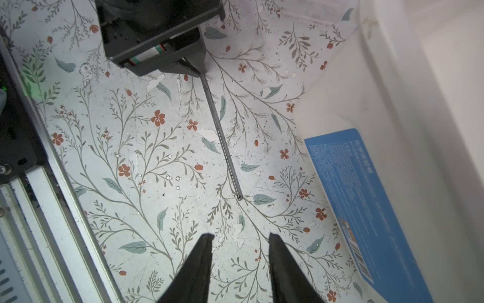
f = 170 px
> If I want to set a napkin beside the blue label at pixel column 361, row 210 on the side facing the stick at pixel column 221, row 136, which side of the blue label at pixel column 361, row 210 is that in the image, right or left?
left
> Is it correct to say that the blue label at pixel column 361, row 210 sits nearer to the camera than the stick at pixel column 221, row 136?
yes
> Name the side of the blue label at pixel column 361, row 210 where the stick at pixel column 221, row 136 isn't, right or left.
right
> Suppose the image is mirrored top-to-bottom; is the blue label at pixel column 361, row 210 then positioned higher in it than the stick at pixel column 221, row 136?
yes
